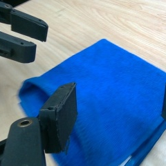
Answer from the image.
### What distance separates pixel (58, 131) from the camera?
7.1 cm

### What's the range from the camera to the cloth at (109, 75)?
17.9 cm

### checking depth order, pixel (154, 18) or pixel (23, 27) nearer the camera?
Pixel (23, 27)

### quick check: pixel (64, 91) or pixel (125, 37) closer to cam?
Pixel (64, 91)

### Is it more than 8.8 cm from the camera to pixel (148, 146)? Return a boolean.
True

